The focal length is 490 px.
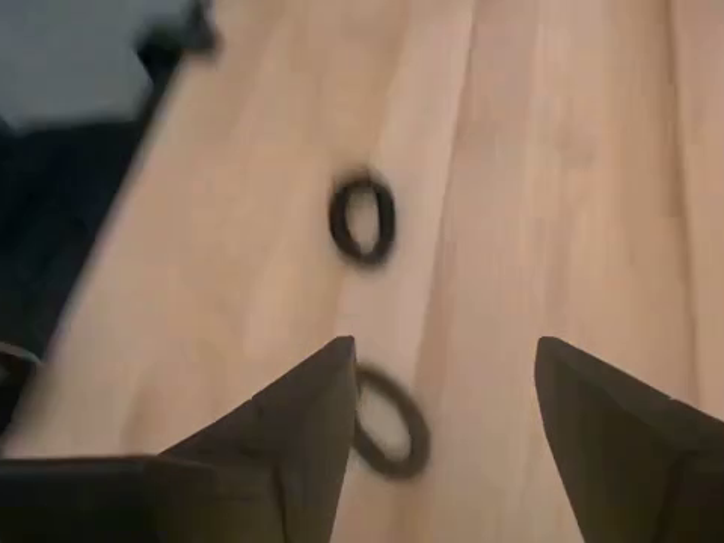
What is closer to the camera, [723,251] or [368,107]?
[723,251]

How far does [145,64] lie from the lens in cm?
36.6

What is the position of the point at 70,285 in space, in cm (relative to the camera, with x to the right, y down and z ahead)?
(-16.7, 0.8, 29.6)

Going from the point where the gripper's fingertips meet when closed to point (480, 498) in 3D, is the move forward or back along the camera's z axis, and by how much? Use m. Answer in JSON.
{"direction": "forward", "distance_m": 0.111}

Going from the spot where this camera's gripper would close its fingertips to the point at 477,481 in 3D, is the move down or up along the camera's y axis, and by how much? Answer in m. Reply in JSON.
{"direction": "down", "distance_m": 0.078}

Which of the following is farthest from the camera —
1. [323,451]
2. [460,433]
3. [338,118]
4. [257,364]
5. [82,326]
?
[338,118]

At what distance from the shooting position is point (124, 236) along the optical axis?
307 mm

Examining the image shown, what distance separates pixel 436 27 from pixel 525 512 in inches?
12.39

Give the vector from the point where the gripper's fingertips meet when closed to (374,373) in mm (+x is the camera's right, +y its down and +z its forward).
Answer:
(-13, 33, 142)

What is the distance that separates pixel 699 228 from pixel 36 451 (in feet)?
1.209

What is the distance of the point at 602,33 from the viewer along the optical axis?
32.6 cm

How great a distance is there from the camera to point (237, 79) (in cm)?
35.1

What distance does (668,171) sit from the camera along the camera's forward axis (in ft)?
0.901

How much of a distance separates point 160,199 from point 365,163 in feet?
0.424

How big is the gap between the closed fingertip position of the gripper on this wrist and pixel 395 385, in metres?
0.143

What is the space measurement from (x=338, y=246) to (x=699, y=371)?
198mm

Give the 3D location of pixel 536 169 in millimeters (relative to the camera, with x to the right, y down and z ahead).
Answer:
(105, -61, 287)

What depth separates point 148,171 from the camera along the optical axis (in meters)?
0.326

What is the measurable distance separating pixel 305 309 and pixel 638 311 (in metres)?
0.177

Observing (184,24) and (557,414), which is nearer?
(557,414)

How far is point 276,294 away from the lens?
0.904ft

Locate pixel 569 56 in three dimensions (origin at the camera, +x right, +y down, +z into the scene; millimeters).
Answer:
(141, -147, 321)

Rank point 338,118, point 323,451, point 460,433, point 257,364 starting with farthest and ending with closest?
point 338,118
point 257,364
point 460,433
point 323,451

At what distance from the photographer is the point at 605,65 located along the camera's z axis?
1.030ft

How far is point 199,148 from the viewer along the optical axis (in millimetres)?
328

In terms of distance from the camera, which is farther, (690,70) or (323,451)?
(690,70)

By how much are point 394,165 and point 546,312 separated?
0.128 metres
